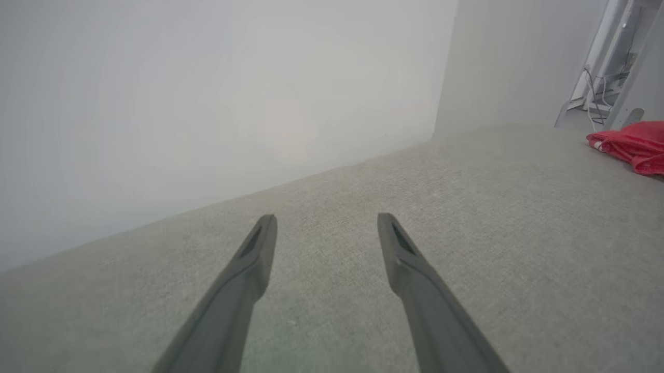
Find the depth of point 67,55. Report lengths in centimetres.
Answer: about 25.7 cm
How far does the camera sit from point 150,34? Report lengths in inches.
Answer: about 11.3 in
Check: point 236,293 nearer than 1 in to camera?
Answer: nope
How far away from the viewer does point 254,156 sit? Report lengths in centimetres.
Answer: about 41.9 cm
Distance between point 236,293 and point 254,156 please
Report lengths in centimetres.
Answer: about 36.6 cm
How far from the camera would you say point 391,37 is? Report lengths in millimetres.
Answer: about 470 mm
